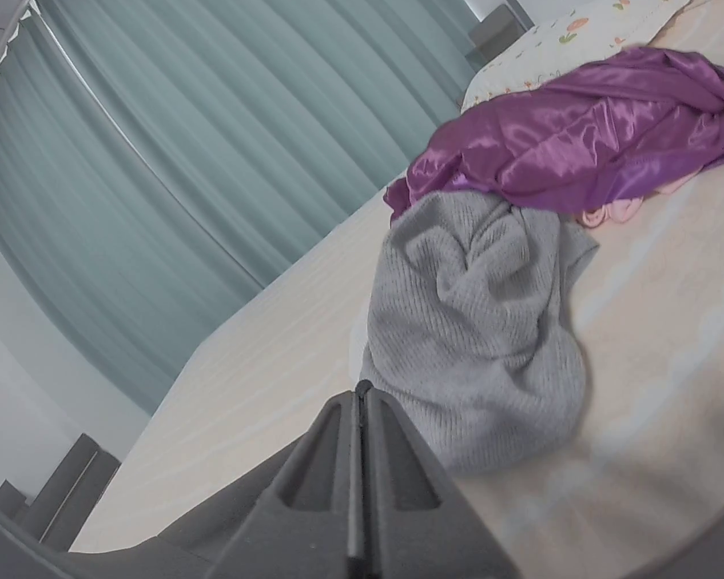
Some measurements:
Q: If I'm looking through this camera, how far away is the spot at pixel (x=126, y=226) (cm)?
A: Somewhere near 139.2 cm.
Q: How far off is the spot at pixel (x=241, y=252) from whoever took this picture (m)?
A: Depth: 1.462 m.
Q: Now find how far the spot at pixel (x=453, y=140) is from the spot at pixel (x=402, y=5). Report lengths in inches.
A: 54.4 in
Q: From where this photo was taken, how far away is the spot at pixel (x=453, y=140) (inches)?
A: Looks like 9.0 in.
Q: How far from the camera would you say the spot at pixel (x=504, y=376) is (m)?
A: It's about 0.135 m away.
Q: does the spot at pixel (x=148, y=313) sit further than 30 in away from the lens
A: Yes
